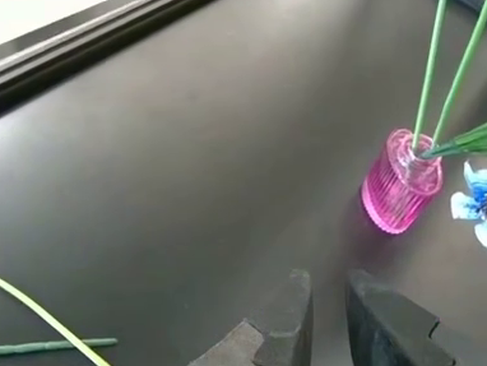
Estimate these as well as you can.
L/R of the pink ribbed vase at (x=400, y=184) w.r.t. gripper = right
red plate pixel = not in view
